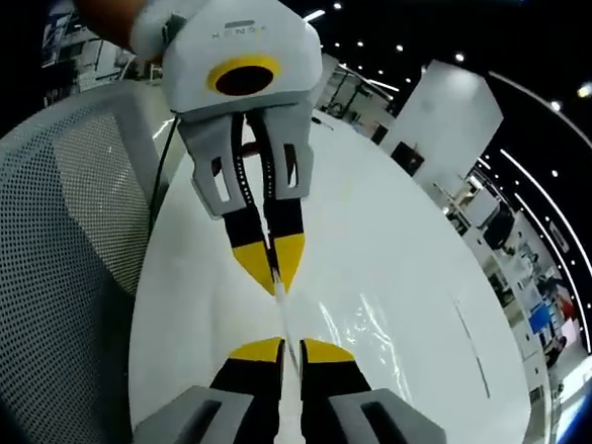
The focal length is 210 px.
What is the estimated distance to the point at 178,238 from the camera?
0.216 metres

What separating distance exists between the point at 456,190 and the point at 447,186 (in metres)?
0.135

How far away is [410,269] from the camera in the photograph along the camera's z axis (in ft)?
1.276

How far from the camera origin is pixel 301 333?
0.199 meters

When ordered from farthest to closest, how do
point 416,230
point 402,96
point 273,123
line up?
1. point 402,96
2. point 416,230
3. point 273,123

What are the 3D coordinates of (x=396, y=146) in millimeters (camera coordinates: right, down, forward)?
(1336, -1024, 2509)

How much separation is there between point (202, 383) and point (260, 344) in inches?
3.78

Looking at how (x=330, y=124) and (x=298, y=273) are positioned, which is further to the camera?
(x=330, y=124)

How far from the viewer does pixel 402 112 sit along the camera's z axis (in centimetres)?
240.9

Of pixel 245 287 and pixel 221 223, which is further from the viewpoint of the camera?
pixel 221 223

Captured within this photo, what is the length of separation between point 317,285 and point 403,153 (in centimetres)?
255.8

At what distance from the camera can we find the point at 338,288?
268 millimetres

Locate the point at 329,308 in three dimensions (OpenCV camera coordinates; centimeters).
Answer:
(4.0, 10.3, 23.8)

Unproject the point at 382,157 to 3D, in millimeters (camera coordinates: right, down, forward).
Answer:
(538, -410, 1223)

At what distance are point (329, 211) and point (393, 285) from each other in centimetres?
18.0

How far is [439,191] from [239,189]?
259.8 cm

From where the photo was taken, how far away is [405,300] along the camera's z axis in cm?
31.1

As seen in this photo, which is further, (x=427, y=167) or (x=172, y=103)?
(x=427, y=167)

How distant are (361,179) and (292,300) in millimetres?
528

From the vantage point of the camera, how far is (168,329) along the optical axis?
14.3 centimetres

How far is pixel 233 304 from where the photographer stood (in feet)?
0.628

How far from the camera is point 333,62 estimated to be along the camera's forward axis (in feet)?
13.974

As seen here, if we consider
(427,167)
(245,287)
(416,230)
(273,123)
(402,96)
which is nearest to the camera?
(273,123)
